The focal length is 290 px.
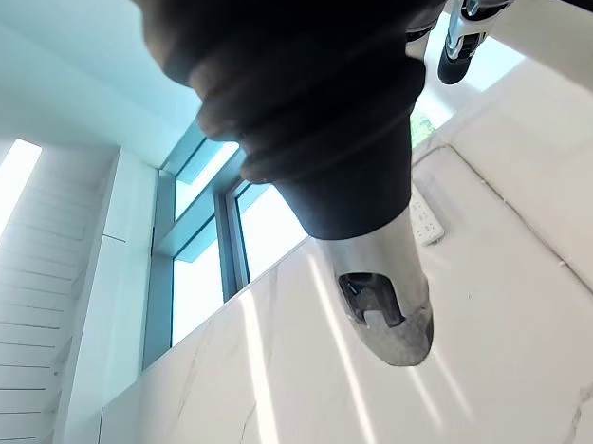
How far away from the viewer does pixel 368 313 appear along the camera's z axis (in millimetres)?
68

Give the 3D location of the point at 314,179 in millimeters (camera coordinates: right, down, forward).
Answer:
(3, -8, 55)

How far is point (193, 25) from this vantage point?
0.153 ft

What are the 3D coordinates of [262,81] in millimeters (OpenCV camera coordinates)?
(-6, -23, 49)

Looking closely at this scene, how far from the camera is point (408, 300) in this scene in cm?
6.7

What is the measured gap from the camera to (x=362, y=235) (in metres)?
0.06

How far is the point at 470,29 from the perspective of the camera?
0.14 m

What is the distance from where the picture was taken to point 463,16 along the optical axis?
0.451ft

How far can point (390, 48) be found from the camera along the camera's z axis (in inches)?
1.52

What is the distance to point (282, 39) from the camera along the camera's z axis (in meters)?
0.04

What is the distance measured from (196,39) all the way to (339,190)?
0.113 feet

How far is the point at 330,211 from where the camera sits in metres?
0.06

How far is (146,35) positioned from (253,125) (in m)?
0.02

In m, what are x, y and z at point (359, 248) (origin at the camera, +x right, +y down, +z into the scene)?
(0.013, 0.006, 0.062)
